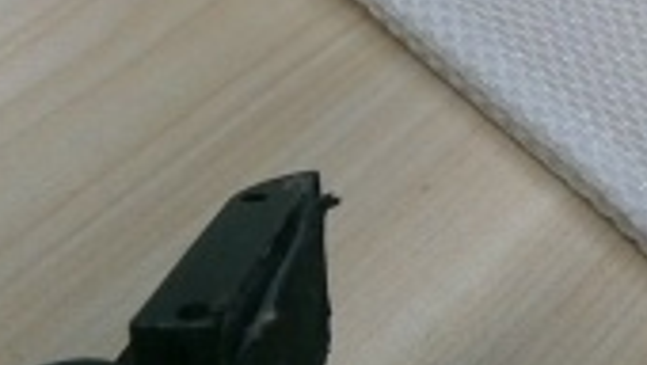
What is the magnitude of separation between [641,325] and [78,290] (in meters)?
0.10

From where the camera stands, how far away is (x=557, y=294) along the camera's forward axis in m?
0.15

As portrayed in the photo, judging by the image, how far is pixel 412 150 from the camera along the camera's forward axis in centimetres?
16.6

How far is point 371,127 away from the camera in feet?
0.56

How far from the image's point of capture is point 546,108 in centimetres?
16.7

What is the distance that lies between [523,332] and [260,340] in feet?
0.26

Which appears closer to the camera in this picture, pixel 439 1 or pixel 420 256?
pixel 420 256

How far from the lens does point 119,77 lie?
0.18 metres

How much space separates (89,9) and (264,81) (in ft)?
0.14

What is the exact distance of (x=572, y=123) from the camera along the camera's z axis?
0.16 m

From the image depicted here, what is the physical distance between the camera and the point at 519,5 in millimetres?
184

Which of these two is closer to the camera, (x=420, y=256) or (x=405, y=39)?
(x=420, y=256)

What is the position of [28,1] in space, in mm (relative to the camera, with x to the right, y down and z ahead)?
(-63, -40, 196)

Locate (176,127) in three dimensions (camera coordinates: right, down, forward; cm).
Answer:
(-2.8, -1.1, 17.4)

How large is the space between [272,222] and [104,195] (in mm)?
86

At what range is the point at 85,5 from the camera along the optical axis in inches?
7.62

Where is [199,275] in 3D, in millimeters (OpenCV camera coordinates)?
(-11, 8, 79)

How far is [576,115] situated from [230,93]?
0.07 m

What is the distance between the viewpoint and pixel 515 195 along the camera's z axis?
0.518ft
